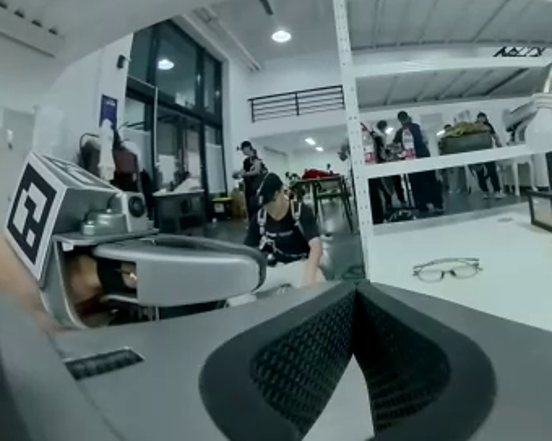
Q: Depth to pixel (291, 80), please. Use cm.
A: 595.0 cm
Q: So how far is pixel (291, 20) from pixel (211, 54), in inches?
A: 96.1 in
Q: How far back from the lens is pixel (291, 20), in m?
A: 4.611 m
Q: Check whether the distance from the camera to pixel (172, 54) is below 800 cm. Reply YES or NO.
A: YES
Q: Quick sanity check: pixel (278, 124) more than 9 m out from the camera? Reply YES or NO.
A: NO
